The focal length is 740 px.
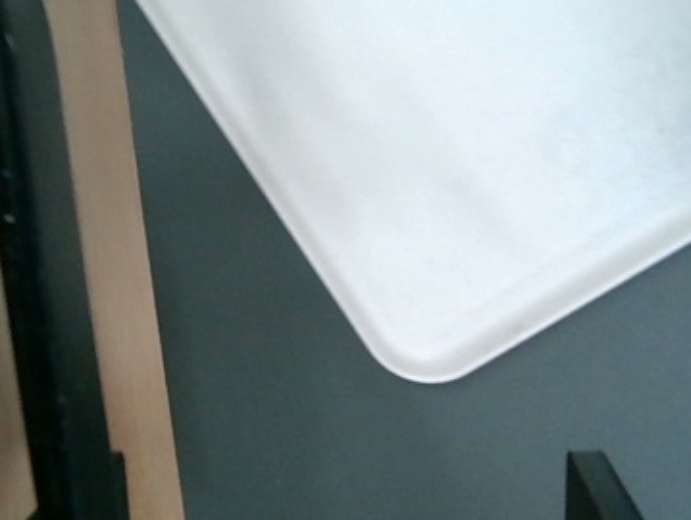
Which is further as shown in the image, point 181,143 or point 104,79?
point 181,143

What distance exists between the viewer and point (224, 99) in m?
0.37

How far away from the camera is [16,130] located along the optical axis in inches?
4.26

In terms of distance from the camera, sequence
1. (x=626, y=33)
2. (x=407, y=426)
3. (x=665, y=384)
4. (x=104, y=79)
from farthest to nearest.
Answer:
(x=407, y=426) → (x=665, y=384) → (x=626, y=33) → (x=104, y=79)

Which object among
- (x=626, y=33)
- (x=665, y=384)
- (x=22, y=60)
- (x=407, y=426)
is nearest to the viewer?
(x=22, y=60)

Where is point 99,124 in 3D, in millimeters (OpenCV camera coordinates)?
(-61, -34, 185)

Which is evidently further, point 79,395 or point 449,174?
point 449,174

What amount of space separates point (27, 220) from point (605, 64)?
296 millimetres

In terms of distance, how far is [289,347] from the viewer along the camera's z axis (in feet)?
1.31

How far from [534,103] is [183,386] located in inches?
9.41

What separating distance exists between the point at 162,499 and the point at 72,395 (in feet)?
0.31

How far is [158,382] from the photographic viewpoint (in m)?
0.20

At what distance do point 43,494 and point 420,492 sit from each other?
1.019 feet

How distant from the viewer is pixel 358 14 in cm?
35.2

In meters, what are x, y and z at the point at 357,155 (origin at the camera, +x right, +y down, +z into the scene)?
(0.006, -0.053, 0.367)

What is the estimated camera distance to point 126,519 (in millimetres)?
134

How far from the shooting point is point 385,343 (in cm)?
38.6

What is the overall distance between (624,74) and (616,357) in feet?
0.46

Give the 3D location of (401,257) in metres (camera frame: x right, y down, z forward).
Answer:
(0.029, -0.002, 0.374)

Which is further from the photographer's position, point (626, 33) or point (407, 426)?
point (407, 426)

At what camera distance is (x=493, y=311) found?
372mm

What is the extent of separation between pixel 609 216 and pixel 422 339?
111mm

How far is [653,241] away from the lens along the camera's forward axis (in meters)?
0.35
